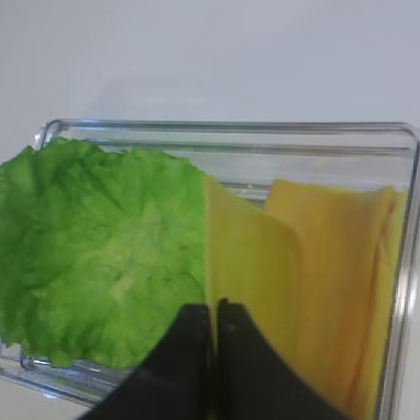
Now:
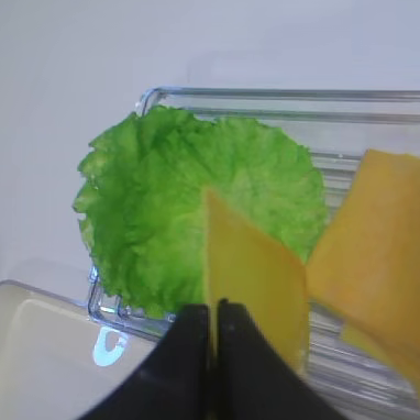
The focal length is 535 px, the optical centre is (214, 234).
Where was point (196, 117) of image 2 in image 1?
[101, 148]
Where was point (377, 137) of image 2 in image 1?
[285, 167]
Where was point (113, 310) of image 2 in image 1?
[16, 360]
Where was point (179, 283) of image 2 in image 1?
[86, 326]
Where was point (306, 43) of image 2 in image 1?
[217, 70]
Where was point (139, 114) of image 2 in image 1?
[36, 148]
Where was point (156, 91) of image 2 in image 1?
[56, 123]
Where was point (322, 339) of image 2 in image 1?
hidden
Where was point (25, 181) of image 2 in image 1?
out of view
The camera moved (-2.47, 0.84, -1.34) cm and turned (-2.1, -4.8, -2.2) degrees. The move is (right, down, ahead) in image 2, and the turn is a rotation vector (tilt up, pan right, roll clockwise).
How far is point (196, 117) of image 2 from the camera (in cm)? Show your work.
Same point in image 1: (101, 148)
Lens distortion: small
With the camera's turn undone = (101, 148) rotated by (2.1, 4.8, 2.2) degrees = (150, 126)
Shift in x = 150 - 196 = -46 px
Pixels from centre = 150 - 214 = -64 px
Depth = (focal length * move right - pixels from centre * move ahead) / shift = (535 * (-2.47) - (-64) * (-1.34)) / (-46) = (-1321.45 - 85.76) / (-46) = -1407.21 / (-46) = 30.6 cm
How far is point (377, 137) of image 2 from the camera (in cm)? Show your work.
Same point in image 1: (285, 167)
Lens distortion: small
With the camera's turn undone = (285, 167) rotated by (2.1, 4.8, 2.2) degrees = (335, 150)
Shift in x = 335 - 377 = -42 px
Pixels from centre = 335 - 214 = 121 px
Depth = (focal length * move right - pixels from centre * move ahead) / shift = (535 * (-2.47) - 121 * (-1.34)) / (-42) = (-1321.45 - (-162.14)) / (-42) = -1159.31 / (-42) = 27.6 cm
